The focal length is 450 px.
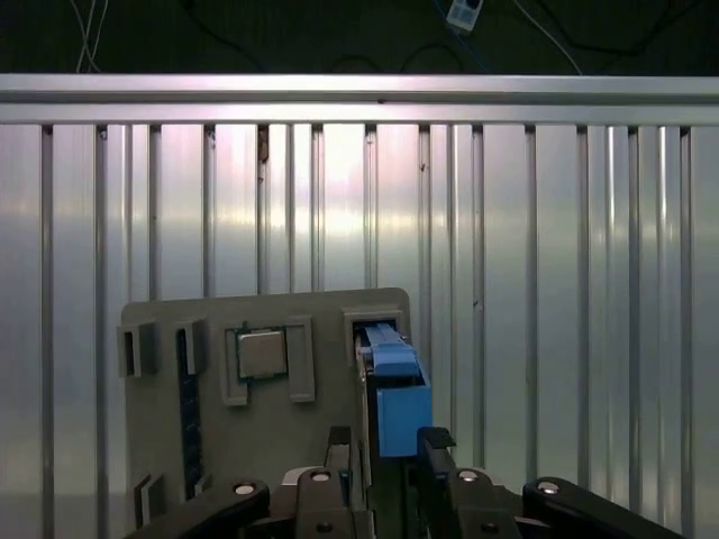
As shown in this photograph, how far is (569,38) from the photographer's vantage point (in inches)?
46.30

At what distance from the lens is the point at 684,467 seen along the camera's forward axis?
0.34m

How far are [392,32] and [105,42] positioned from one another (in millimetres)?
769

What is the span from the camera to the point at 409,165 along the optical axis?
1.087 feet

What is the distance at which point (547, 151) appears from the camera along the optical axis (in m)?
0.33

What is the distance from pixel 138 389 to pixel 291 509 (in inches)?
10.11

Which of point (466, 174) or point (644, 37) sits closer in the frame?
point (466, 174)

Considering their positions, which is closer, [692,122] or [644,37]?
[692,122]

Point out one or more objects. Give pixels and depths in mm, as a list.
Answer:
- chip [261, 354]: 310 mm
- disk [393, 376]: 172 mm

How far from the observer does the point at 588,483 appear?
330mm

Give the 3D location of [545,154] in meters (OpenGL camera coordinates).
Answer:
(0.141, 0.092, -0.333)

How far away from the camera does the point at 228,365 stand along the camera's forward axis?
1.019 feet

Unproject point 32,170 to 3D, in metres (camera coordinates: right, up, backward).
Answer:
(-0.242, 0.079, -0.326)

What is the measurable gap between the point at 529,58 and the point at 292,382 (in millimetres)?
1192

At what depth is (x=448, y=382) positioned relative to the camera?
12.99 inches

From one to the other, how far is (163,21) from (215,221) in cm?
113.7

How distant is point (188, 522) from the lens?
94mm
